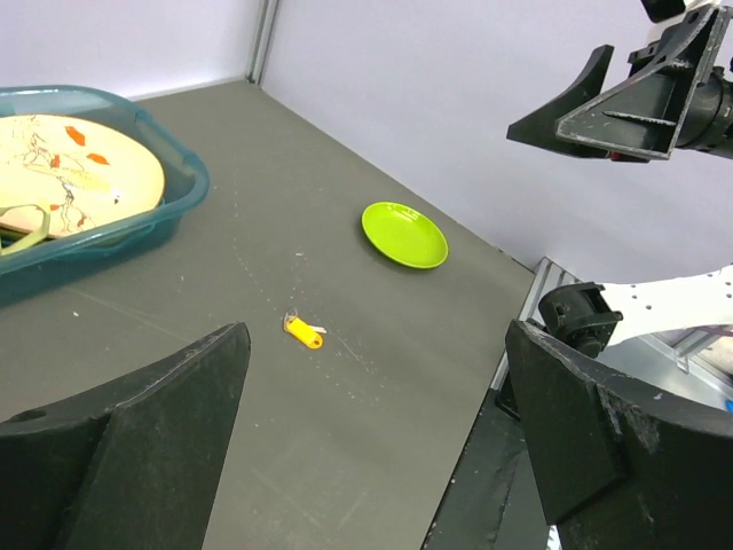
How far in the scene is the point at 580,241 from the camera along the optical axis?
0.820m

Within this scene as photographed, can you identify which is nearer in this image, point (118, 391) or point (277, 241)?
point (118, 391)

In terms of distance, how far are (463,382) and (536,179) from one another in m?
0.421

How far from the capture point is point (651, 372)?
2.430ft

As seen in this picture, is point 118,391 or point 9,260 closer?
point 118,391

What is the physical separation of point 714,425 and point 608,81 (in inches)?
29.63

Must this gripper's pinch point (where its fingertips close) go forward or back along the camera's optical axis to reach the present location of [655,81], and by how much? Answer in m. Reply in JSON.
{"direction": "forward", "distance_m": 0.159}

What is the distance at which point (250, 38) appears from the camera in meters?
0.915

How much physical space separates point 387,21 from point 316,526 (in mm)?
787

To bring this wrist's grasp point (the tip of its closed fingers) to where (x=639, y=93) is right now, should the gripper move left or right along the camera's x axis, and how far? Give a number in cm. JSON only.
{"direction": "right", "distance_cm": 18.6}

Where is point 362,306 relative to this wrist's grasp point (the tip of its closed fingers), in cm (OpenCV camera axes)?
(-1.4, 2.2, 44.9)

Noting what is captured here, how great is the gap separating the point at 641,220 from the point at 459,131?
35.0 cm

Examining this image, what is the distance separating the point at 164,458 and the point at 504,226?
0.839 m

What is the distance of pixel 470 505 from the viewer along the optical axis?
0.456 metres

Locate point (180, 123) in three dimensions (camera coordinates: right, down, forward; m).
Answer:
(-0.315, -0.250, 0.730)

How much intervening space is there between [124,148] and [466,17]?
1.843 feet

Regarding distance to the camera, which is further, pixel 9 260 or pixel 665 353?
pixel 665 353

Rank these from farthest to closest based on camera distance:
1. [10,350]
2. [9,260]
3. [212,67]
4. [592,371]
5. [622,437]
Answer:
[212,67]
[10,350]
[9,260]
[592,371]
[622,437]

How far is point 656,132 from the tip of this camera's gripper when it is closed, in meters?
0.289

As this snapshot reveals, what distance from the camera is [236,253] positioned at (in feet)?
1.891

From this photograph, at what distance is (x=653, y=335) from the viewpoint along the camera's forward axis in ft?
2.705

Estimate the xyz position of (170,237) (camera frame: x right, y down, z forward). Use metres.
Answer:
(-0.251, -0.047, 0.552)

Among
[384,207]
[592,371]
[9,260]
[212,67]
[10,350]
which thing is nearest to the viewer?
[592,371]

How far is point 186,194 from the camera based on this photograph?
531 mm

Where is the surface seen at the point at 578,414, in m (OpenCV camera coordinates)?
(0.044, 0.030, 0.095)

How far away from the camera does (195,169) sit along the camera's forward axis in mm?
532

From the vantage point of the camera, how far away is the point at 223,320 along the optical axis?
19.71 inches
